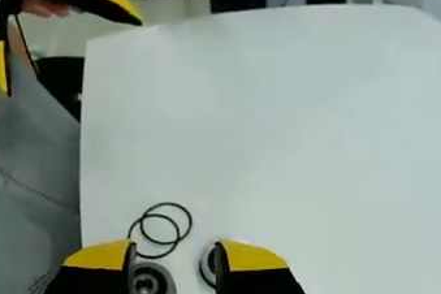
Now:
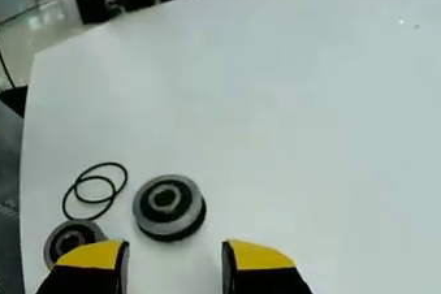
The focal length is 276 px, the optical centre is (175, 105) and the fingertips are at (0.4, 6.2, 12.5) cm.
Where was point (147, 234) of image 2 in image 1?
[208, 283]
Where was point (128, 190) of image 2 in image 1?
[193, 238]
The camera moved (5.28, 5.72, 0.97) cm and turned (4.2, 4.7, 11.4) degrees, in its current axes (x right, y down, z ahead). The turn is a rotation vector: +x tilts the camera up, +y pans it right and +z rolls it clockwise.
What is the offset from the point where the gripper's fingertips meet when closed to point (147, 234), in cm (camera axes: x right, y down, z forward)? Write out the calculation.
Same point in image 1: (208, 283)
Lens distortion: too large to triangulate
Depth ≈ 14.9 cm
Right of the camera ≈ -1.6 cm
Down from the camera ≈ 7.6 cm
Offset = (right, down, depth) - fingertips = (-1.6, 7.6, 14.9) - (0.4, 6.2, 12.5) = (-2.0, 1.4, 2.4) cm
Is that point where the fingertips would close? no
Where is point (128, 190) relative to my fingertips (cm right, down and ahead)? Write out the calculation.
Same point in image 1: (193, 238)
Lens distortion: too large to triangulate
Depth ≈ 19.0 cm
Right of the camera ≈ -3.4 cm
Down from the camera ≈ 6.1 cm
Offset = (right, down, depth) - fingertips = (-3.4, 6.1, 19.0) - (0.4, 6.2, 12.5) = (-3.8, -0.1, 6.5) cm
Is that point where the fingertips would close? no
